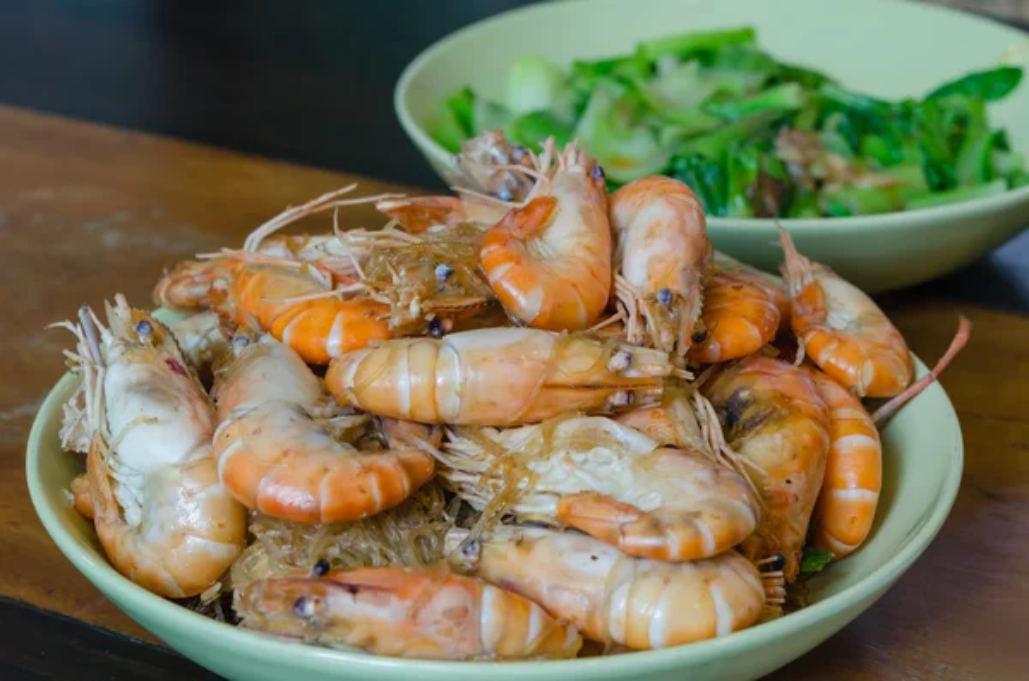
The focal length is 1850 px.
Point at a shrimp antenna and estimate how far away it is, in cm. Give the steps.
Pixel: (311, 210)
Edges: (244, 242), (403, 194)
Span in pixels = √((403 - 244)² + (242 - 194)²) = 166 px
True span ≈ 4.8 cm
Depth = focal length · true span / span in pixels = 1850 · 4.8 / 166 = 53.5 cm
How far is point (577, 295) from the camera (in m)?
0.463
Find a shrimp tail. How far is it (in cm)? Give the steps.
Pixel: (654, 527)
Edges: (558, 515), (745, 537)
Span in pixels = √((745 - 558)² + (537 - 515)²) = 188 px
True span ≈ 4.3 cm
Depth = focal length · true span / span in pixels = 1850 · 4.3 / 188 = 42.3 cm
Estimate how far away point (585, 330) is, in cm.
46.9
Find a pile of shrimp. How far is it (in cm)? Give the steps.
Pixel: (484, 422)
Edges: (66, 436), (937, 374)
Span in pixels = √((937 - 66)² + (436 - 374)²) = 873 px
True span ≈ 21.6 cm
Depth = focal length · true span / span in pixels = 1850 · 21.6 / 873 = 45.8 cm
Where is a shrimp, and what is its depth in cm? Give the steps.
Pixel: (491, 366)
Edges: (326, 379), (683, 373)
Span in pixels = √((683 - 326)² + (379 - 373)²) = 357 px
True span ≈ 8.7 cm
Depth = focal length · true span / span in pixels = 1850 · 8.7 / 357 = 45.1 cm
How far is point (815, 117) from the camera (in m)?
0.769
